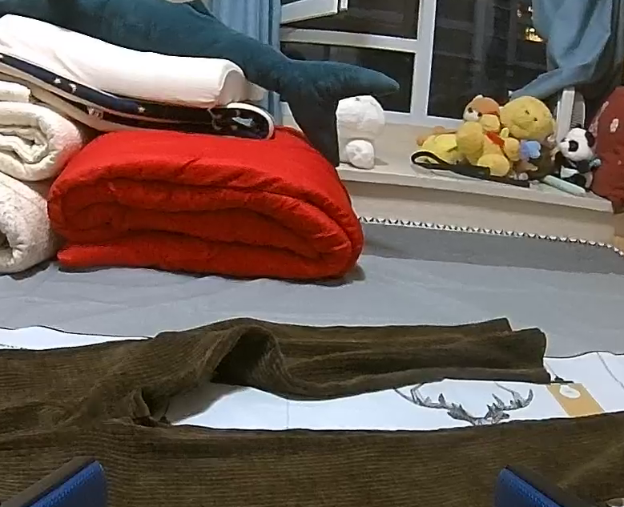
I'd like the distance from the camera to pixel x=290, y=140. Answer: 48.2 in
Of pixel x=256, y=180 and pixel x=439, y=344, which has the smaller depth? Answer: Pixel x=439, y=344
Depth reading at pixel x=569, y=82? Answer: 75.3 in
How far is pixel x=569, y=82 away from pixel x=236, y=302? Answer: 60.5 in
how far away is pixel x=236, y=302 from the camera in this shot Answer: 39.2 in
dist pixel x=290, y=140 to pixel x=256, y=180? Answer: 8.6 in
